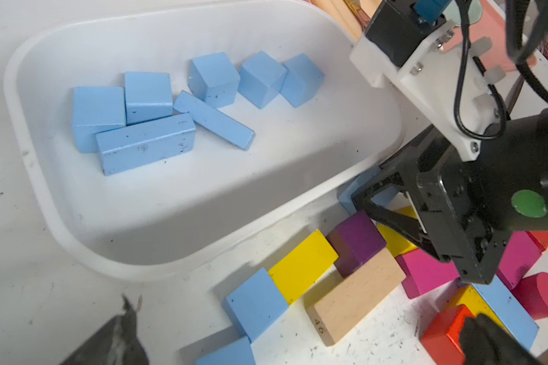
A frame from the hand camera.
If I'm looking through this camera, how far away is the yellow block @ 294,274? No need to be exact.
Roughly 23 centimeters.
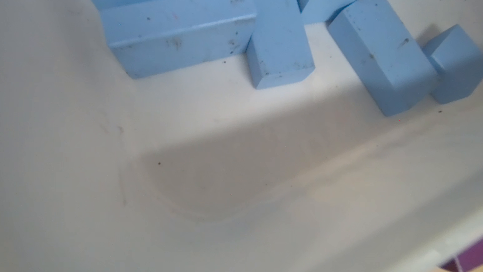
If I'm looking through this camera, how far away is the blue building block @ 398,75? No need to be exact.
Roughly 11 centimeters.
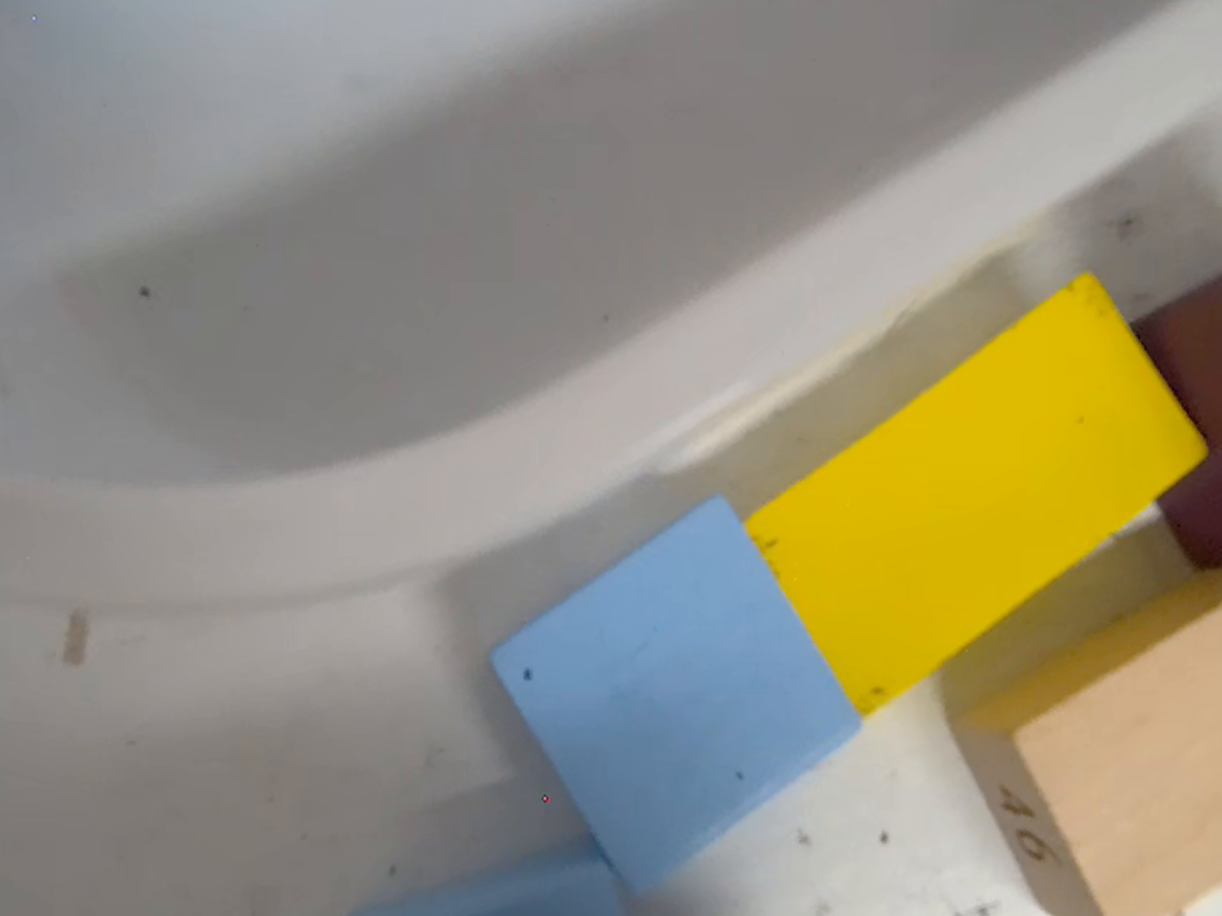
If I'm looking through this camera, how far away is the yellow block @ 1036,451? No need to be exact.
Roughly 11 centimeters.
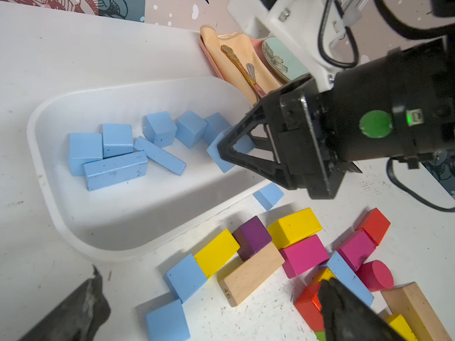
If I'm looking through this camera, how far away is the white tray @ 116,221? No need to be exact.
Roughly 23 centimeters.
